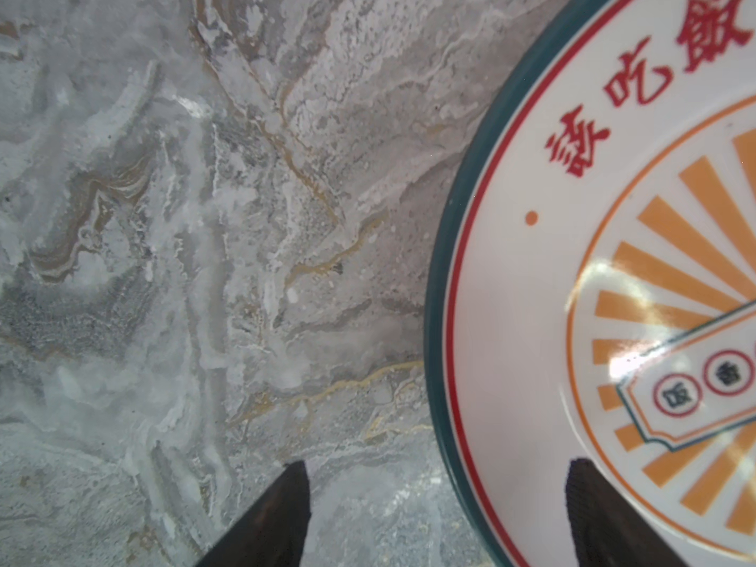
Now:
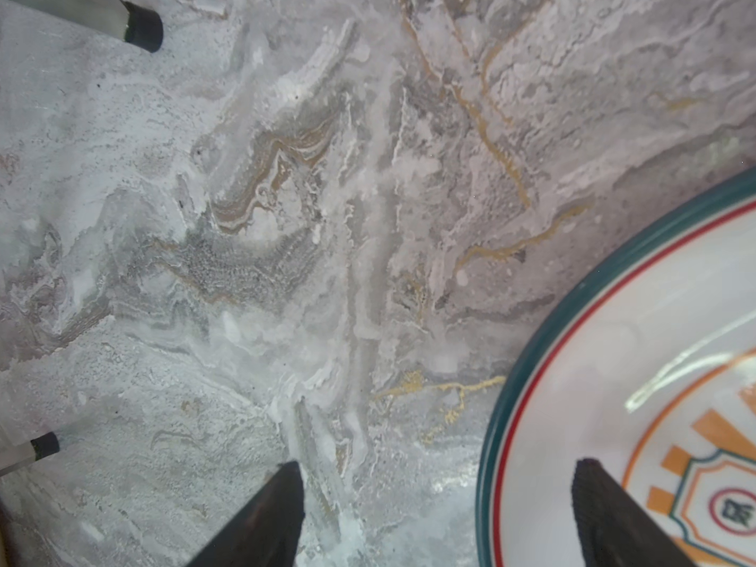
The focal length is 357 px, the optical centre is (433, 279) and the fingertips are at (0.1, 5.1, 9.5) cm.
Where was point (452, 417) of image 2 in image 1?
[304, 429]
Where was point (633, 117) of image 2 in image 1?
[404, 141]
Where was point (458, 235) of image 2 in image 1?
[283, 256]
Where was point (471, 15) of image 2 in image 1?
[263, 58]
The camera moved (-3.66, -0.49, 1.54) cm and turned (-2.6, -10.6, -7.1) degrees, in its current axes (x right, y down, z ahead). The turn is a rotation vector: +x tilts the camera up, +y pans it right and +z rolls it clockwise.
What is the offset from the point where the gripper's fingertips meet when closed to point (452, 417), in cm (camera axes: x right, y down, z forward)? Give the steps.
Same point in image 1: (304, 429)
Lens distortion: small
With the camera's turn undone = (304, 429) rotated by (2.6, 10.6, 7.1) degrees = (361, 391)
Disparity in x = 361 - 452 = -91 px
Pixels from centre = 361 - 433 = -72 px
Depth = (focal length * move right - pixels from centre * move ahead) / disparity = (357 * (-3.66) - (-72) * 1.54) / (-91) = (-1306.62 - (-110.88)) / (-91) = -1195.74 / (-91) = 13.1 cm
Right of the camera ≈ 0.7 cm
Down from the camera ≈ 4.8 cm
Offset = (right, down, depth) - fingertips = (0.7, 4.8, 13.1) - (0.1, 5.1, 9.5) = (0.6, -0.3, 3.6) cm
Between the fingers? no
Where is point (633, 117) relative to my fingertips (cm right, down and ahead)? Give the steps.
Same point in image 1: (404, 141)
Lens distortion: small
With the camera's turn undone = (404, 141) rotated by (2.6, 10.6, 7.1) degrees = (489, 123)
Disparity in x = 489 - 633 = -144 px
Pixels from centre = 489 - 433 = 56 px
Depth = (focal length * move right - pixels from centre * move ahead) / disparity = (357 * (-3.66) - 56 * 1.54) / (-144) = (-1306.62 - 86.24) / (-144) = -1392.86 / (-144) = 9.7 cm
Right of the camera ≈ 5.4 cm
Down from the camera ≈ -4.1 cm
Offset = (right, down, depth) - fingertips = (5.4, -4.1, 9.7) - (0.1, 5.1, 9.5) = (5.3, -9.2, 0.2) cm
Between the fingers? no
